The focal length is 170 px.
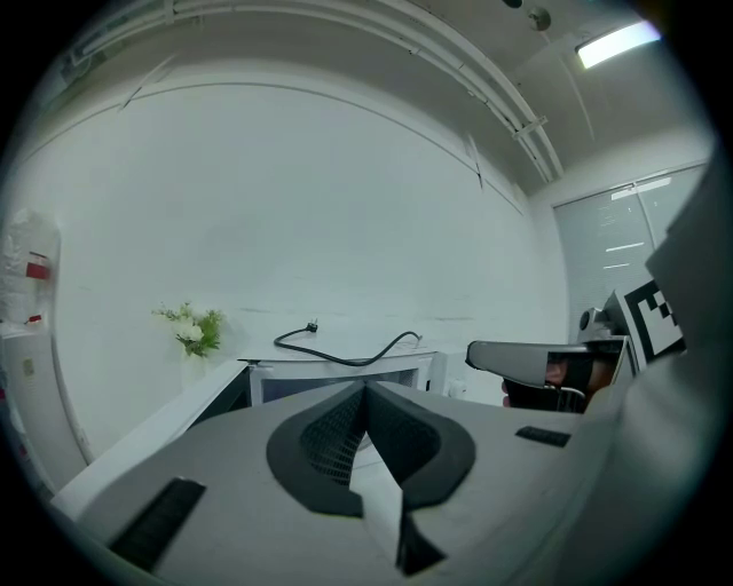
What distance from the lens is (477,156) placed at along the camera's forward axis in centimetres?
113.9

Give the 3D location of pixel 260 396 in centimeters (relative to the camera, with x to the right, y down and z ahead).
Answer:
(-16.8, 16.3, 22.2)

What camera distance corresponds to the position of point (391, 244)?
69.3 cm

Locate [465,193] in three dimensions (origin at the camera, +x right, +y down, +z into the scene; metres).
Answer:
(0.651, -0.661, 0.970)

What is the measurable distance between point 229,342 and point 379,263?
586mm

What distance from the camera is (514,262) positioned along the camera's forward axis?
45.96 inches

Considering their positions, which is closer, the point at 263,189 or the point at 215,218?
the point at 215,218

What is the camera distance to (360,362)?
0.269 meters

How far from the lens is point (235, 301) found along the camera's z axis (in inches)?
18.10

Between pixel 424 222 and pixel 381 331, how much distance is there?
0.553 m

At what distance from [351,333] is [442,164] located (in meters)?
1.167

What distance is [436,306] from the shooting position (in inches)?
29.90

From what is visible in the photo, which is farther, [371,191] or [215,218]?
[371,191]

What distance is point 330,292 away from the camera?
0.580 metres

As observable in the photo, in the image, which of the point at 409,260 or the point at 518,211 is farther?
the point at 518,211

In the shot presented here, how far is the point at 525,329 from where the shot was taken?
1.173 m

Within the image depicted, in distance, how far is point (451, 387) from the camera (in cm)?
31.5

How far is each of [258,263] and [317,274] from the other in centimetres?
19.8

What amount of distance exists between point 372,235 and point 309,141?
1.705 ft

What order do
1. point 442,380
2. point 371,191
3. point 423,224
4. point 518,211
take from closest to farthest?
point 442,380 → point 371,191 → point 423,224 → point 518,211

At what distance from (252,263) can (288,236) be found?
5.84 inches

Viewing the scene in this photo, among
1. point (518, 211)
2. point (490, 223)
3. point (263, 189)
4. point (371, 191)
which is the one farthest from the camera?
point (518, 211)

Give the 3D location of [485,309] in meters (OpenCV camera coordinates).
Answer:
(0.700, 0.100, 0.917)
